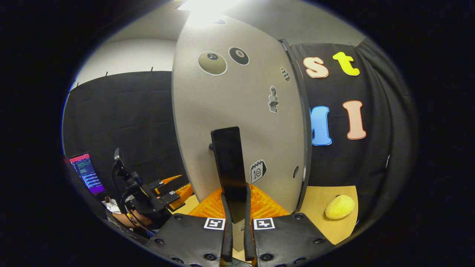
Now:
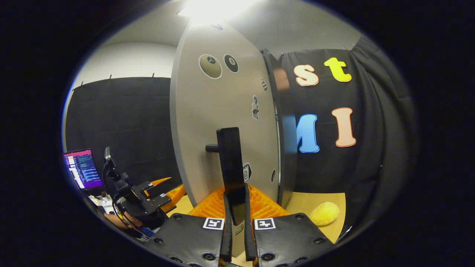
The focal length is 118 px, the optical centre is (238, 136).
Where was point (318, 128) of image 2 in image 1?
[330, 120]
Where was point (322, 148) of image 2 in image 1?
[334, 141]
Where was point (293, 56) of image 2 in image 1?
[301, 48]
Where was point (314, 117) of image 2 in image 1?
[327, 109]
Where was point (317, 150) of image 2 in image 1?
[329, 142]
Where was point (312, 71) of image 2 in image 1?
[321, 63]
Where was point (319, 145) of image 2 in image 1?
[332, 137]
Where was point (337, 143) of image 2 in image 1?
[349, 135]
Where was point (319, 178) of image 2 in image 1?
[331, 171]
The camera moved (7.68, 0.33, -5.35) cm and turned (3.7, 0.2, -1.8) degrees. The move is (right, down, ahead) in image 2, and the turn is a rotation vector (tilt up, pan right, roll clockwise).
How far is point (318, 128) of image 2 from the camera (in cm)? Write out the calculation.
In image 1: (330, 120)
Lens distortion: too large to triangulate
Depth ~ 69.0 cm
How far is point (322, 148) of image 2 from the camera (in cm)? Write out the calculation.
In image 1: (334, 141)
Lens distortion: too large to triangulate
Depth ~ 67.3 cm
